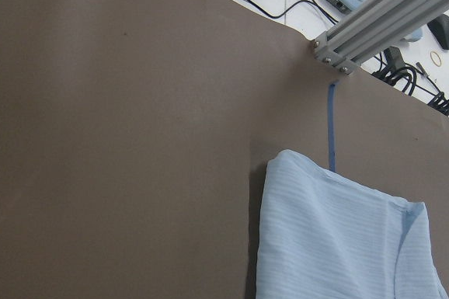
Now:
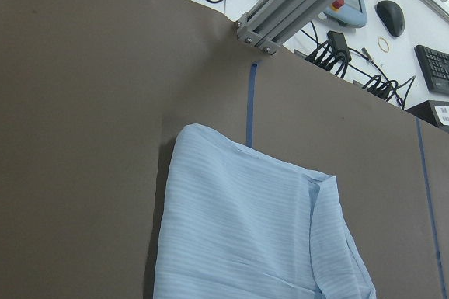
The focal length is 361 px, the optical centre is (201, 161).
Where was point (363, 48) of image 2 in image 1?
[417, 63]
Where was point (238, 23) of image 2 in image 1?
[315, 42]
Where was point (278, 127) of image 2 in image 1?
[359, 150]
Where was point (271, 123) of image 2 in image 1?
[353, 146]
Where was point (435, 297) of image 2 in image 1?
out of view
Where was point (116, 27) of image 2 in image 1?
[204, 49]
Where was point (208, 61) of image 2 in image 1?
[290, 82]
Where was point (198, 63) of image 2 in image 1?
[281, 84]
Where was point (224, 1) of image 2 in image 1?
[284, 17]
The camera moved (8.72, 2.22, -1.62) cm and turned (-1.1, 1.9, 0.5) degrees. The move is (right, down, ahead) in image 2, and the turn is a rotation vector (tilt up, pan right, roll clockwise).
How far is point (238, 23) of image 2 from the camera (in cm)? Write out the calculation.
Same point in image 1: (315, 42)
Lens distortion: small
With the camera's turn undone = (315, 42) rotated by (1.1, -1.9, -0.5) degrees = (302, 35)
Parallax in x = 302 − 238 = 64 px
Pixels from centre = 302 − 201 = 101 px
Depth = (focal length × move right − pixels from centre × move ahead) / parallax = (361 × 8.72 − 101 × (-1.62)) / 64 = (3147.92 − (-163.62)) / 64 = 3311.54 / 64 = 51.7 cm
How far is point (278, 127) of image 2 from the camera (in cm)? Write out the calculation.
Same point in image 1: (359, 150)
Lens distortion: small
With the camera's turn undone = (359, 150) rotated by (1.1, -1.9, -0.5) degrees = (345, 142)
Parallax in x = 345 − 278 = 67 px
Pixels from centre = 345 − 201 = 144 px
Depth = (focal length × move right − pixels from centre × move ahead) / parallax = (361 × 8.72 − 144 × (-1.62)) / 67 = (3147.92 − (-233.28)) / 67 = 3381.2 / 67 = 50.5 cm
